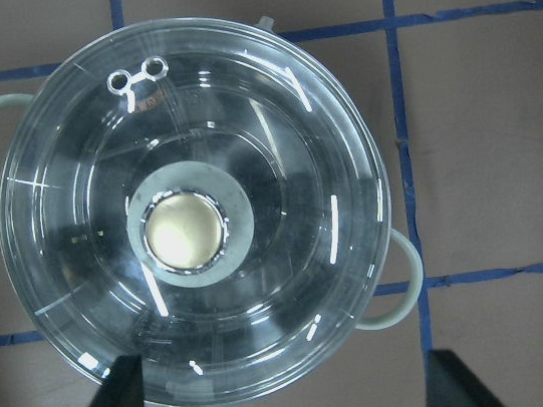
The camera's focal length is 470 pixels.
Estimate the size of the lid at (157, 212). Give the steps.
Physical size ≈ 24.4 cm
Endpoints: (0, 212), (388, 212)
Apparent size = 388 - 0 = 388 px
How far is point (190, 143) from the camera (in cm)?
36.6
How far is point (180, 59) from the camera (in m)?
0.302
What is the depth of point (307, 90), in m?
0.296
